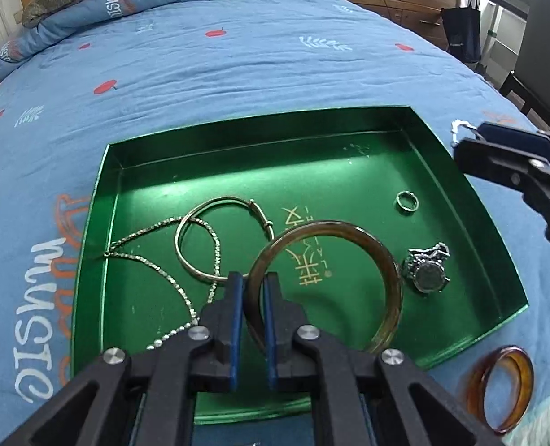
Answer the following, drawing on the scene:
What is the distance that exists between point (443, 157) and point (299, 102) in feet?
0.559

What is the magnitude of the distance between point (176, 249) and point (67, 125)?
0.950ft

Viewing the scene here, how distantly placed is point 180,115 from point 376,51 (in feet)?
1.209

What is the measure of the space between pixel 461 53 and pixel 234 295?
1719mm

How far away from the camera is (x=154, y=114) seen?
286 millimetres

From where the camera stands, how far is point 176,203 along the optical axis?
210 mm

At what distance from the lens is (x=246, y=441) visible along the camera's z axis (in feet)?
0.402

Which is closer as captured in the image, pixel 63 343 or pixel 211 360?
pixel 211 360

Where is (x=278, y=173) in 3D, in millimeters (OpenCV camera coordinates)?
(3, -41, 228)

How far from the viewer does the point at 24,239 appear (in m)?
0.190

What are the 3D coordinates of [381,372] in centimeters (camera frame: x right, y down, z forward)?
(3.0, 4.2, 6.6)

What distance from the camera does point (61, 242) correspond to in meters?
0.189

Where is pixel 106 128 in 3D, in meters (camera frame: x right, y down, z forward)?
(-0.205, -0.114, 0.276)

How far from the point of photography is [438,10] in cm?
106.1

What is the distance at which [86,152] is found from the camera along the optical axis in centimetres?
25.2

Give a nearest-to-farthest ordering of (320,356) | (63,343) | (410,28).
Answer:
(320,356) < (63,343) < (410,28)

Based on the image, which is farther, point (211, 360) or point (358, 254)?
point (358, 254)

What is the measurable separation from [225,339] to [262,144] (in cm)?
19.8

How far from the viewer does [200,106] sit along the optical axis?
0.955 ft

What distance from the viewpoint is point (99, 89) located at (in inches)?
13.42

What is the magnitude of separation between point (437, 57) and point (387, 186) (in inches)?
17.15

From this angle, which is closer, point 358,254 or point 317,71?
point 358,254

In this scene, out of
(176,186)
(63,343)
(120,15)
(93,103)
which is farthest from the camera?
(120,15)
